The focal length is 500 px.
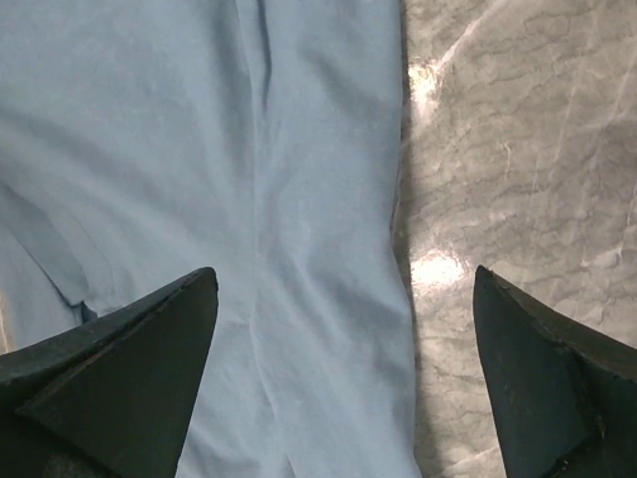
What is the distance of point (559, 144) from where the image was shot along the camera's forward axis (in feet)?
0.643

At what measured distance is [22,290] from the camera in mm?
375

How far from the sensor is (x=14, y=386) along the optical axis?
0.069 meters

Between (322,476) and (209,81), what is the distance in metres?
0.229

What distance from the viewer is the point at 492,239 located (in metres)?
0.220

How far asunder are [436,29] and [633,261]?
128 millimetres

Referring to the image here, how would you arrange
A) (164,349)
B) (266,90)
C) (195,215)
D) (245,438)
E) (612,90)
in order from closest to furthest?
(164,349) < (612,90) < (266,90) < (195,215) < (245,438)

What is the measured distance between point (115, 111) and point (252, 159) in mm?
92

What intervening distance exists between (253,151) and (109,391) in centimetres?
18.3

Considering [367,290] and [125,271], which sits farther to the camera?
[125,271]

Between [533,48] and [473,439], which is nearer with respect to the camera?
[533,48]

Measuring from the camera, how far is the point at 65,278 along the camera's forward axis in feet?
1.148

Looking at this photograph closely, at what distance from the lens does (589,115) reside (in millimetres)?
188

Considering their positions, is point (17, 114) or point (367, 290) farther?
point (17, 114)

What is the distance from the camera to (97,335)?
3.82 inches

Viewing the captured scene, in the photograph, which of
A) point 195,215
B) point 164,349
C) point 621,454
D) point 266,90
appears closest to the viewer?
point 621,454

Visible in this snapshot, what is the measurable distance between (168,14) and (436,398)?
0.242 meters

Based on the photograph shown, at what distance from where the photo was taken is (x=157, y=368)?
11.1 centimetres

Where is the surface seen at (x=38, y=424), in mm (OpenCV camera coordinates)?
(-39, 26, 73)

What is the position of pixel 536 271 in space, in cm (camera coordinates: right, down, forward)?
(9.8, 1.5, 21.6)

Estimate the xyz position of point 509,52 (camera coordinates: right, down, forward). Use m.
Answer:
(0.078, -0.076, 0.194)

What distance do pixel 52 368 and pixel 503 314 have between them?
3.50 inches

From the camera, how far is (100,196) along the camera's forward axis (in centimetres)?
31.6
